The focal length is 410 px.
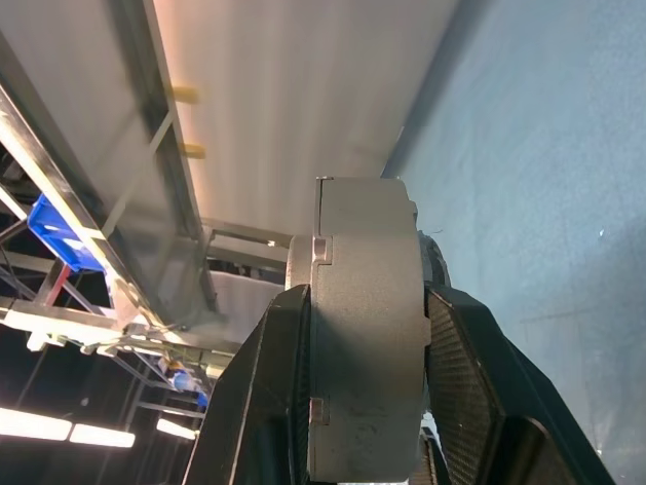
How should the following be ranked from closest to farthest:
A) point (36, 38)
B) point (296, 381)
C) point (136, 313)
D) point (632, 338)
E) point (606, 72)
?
1. point (296, 381)
2. point (632, 338)
3. point (606, 72)
4. point (36, 38)
5. point (136, 313)

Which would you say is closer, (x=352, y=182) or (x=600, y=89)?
(x=352, y=182)

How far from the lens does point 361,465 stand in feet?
0.303

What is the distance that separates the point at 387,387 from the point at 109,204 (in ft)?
1.796

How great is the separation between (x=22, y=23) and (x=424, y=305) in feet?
1.307

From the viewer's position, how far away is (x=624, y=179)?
0.184 meters

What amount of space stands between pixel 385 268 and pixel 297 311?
2.4 centimetres

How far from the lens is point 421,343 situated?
0.279 feet

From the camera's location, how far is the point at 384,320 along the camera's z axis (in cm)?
8.6

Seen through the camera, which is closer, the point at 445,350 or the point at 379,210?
the point at 445,350

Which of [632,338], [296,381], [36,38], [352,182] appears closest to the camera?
[296,381]

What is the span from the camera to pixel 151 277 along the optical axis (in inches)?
31.57

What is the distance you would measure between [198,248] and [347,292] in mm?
1072

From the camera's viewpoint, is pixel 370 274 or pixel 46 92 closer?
pixel 370 274

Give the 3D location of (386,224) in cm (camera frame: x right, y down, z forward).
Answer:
(1.5, -0.4, 9.8)

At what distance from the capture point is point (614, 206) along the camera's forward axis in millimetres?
185

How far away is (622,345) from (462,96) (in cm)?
32.9

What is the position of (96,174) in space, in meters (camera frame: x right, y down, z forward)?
(-0.277, -0.083, 0.487)

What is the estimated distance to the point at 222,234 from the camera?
107.5cm

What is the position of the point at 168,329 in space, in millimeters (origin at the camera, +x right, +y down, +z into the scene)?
(-365, 207, 954)

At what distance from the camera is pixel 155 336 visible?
3.114ft

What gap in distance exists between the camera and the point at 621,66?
0.206 metres

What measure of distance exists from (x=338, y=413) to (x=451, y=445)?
2.5 cm
